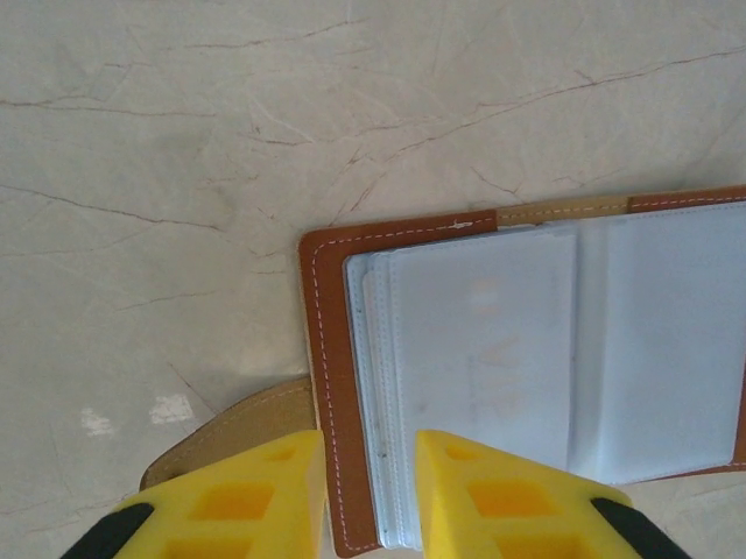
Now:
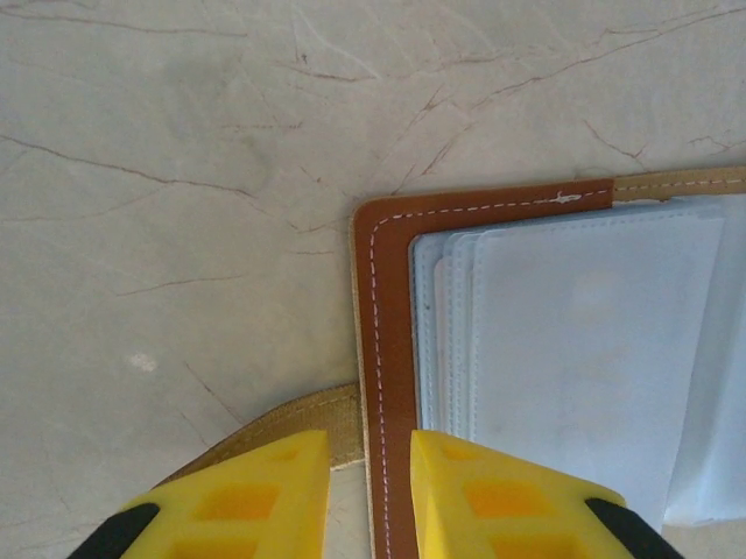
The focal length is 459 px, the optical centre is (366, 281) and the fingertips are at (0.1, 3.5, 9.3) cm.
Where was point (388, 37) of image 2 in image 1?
[319, 114]
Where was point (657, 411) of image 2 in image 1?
[548, 386]
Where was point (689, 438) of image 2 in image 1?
[582, 410]
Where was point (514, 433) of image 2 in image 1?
[436, 411]
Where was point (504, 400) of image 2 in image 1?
[422, 380]
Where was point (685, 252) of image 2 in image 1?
[551, 262]
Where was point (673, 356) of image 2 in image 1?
[549, 340]
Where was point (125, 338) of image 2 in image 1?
[122, 344]
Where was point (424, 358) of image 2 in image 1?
[360, 351]
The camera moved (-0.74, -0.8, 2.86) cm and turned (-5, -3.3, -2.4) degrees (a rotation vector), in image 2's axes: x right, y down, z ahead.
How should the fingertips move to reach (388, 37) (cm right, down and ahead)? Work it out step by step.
In image 1: (319, 114)
Lens distortion: small
Without the rotation = (319, 114) rotated by (5, 3.3, 2.4) degrees = (352, 66)
Shift in x = 352 - 388 = -36 px
Pixels from centre = 352 - 366 = -14 px
Depth = (focal length * move right - pixels from centre * move ahead) / shift = (459 * (-0.74) - (-14) * 2.86) / (-36) = (-339.66 - (-40.04)) / (-36) = -299.62 / (-36) = 8.3 cm
Right of the camera = (x - centre x) * depth / focal length = (388 - 366) * 8.3 / 459 = 0.4 cm
Down from the camera = (y - centre y) * depth / focal length = (37 - 281) * 8.3 / 459 = -4.4 cm
From the fingertips = (right, down, depth) - fingertips = (0.4, -4.4, 8.3) - (0.1, 3.5, 9.3) = (0.3, -7.9, -1.0) cm
Between the fingers? no
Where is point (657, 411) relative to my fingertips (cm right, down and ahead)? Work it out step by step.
In image 1: (548, 386)
Lens distortion: small
Without the rotation = (548, 386) rotated by (5, 3.3, 2.4) degrees = (572, 355)
Shift in x = 572 - 657 = -85 px
Pixels from centre = 572 - 366 = 206 px
Depth = (focal length * move right - pixels from centre * move ahead) / shift = (459 * (-0.74) - 206 * 2.86) / (-85) = (-339.66 - 589.16) / (-85) = -928.82 / (-85) = 10.9 cm
Right of the camera = (x - centre x) * depth / focal length = (657 - 366) * 10.9 / 459 = 6.9 cm
Down from the camera = (y - centre y) * depth / focal length = (411 - 281) * 10.9 / 459 = 3.1 cm
From the fingertips = (right, down, depth) - fingertips = (6.9, 3.1, 10.9) - (0.1, 3.5, 9.3) = (6.8, -0.4, 1.6) cm
Between the fingers? no
